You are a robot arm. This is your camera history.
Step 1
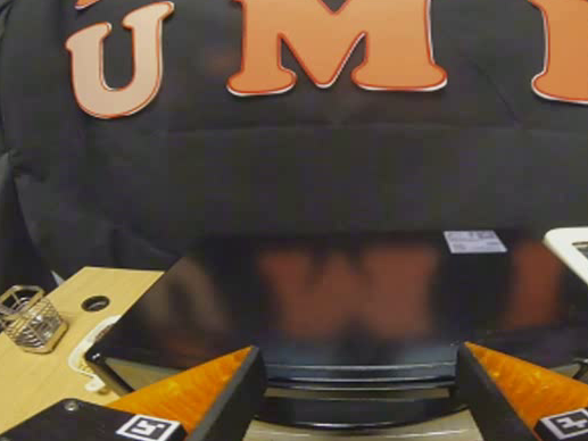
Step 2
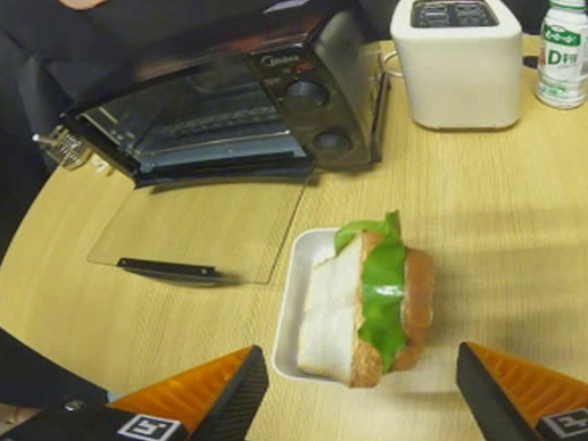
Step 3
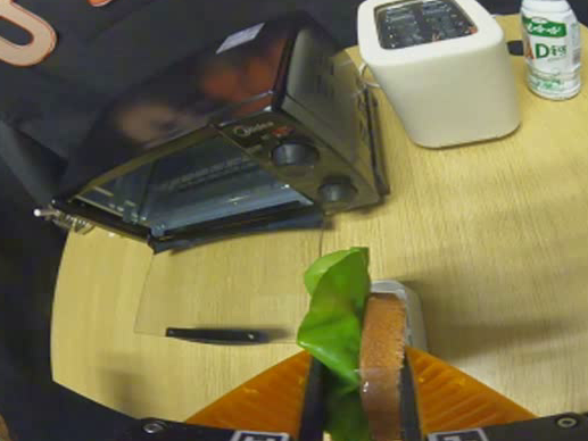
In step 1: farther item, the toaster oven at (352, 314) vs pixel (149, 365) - the toaster oven at (352, 314)
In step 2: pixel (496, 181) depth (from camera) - 307mm
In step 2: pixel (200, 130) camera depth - 484mm
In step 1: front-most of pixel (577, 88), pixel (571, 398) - pixel (571, 398)
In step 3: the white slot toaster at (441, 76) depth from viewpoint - 267mm
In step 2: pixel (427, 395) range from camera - 223mm
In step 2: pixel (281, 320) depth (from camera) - 267mm
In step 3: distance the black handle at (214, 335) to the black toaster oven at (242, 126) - 255mm
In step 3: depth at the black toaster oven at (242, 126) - 249mm
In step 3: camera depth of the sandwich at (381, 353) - 123mm
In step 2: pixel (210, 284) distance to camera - 362mm
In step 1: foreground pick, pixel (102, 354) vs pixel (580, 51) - pixel (102, 354)
